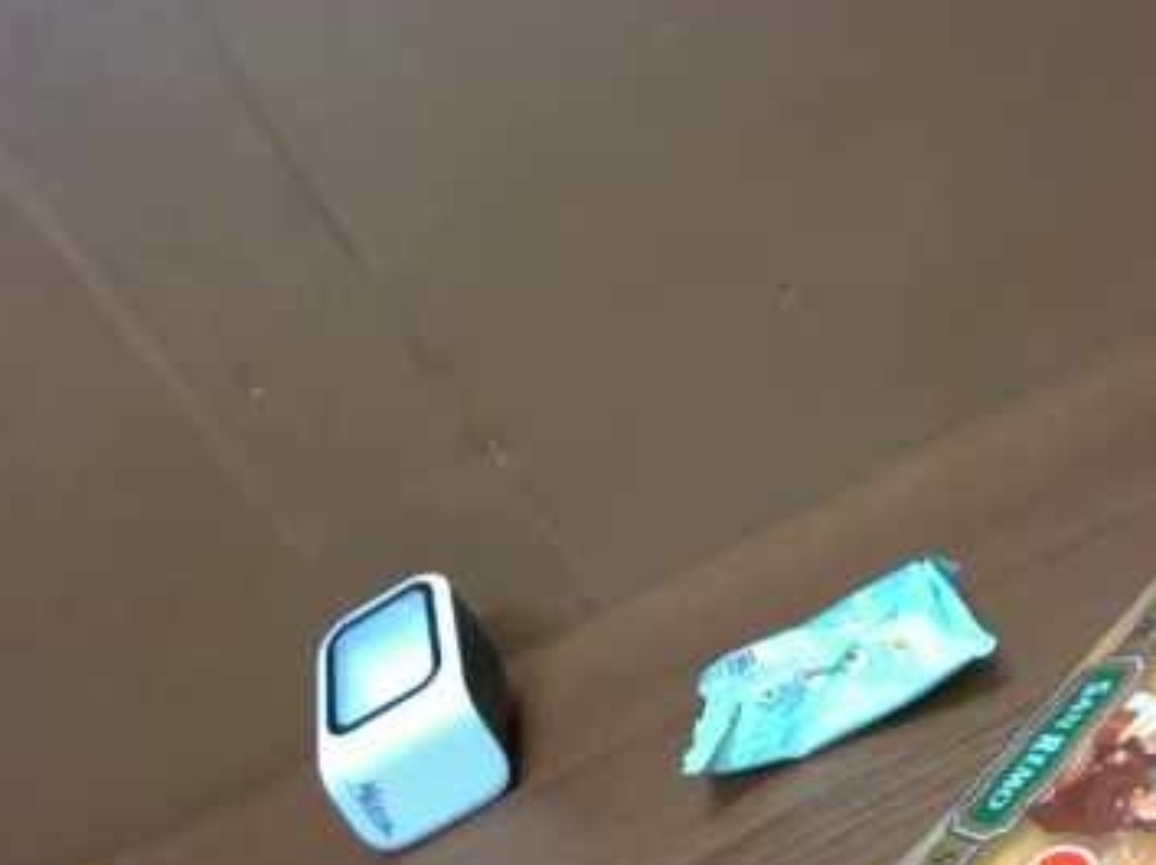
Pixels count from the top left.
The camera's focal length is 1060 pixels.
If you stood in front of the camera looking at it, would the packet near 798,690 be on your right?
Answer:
no
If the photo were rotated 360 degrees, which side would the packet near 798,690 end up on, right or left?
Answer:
right
